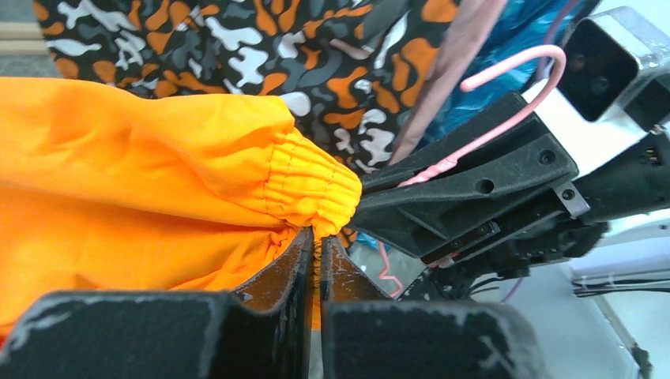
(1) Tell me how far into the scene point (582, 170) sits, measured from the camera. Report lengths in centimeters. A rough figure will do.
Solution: 18
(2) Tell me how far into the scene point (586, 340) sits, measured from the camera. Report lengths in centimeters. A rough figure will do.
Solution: 74
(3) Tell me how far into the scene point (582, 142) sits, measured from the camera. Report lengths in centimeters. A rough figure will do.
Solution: 18
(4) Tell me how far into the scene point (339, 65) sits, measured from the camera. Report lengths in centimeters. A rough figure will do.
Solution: 36
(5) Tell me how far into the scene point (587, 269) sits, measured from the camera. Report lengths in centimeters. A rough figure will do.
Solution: 78
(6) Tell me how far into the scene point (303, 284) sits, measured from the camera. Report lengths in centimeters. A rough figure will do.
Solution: 9
